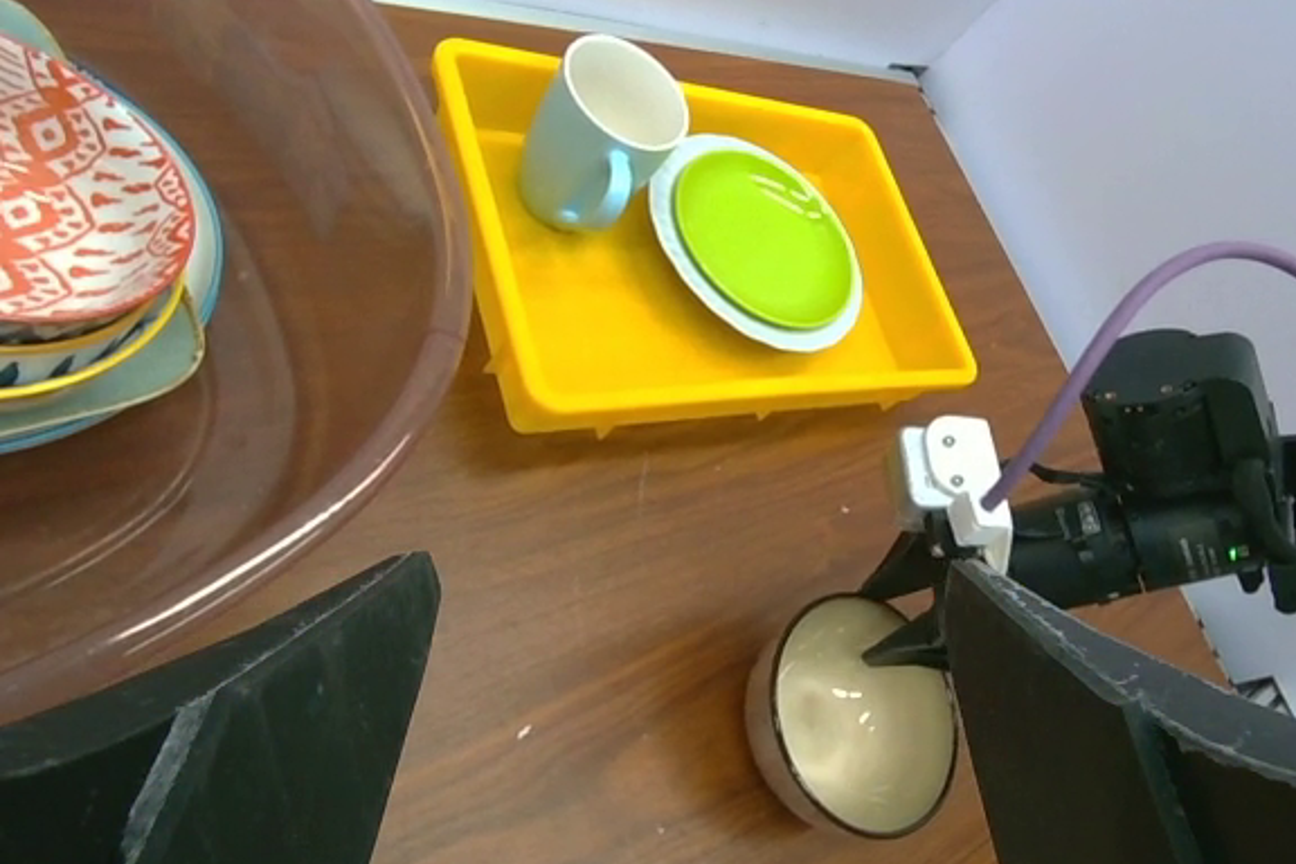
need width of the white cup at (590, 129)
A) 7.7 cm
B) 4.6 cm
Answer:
A
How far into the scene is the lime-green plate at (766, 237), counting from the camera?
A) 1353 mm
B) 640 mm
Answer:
B
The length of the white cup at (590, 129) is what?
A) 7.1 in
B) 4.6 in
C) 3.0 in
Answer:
B
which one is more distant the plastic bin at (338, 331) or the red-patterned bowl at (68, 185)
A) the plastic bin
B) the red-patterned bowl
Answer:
A
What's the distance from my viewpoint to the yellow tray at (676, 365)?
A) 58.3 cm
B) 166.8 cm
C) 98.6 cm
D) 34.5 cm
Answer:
A
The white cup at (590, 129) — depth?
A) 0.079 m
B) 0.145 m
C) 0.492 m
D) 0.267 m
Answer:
C
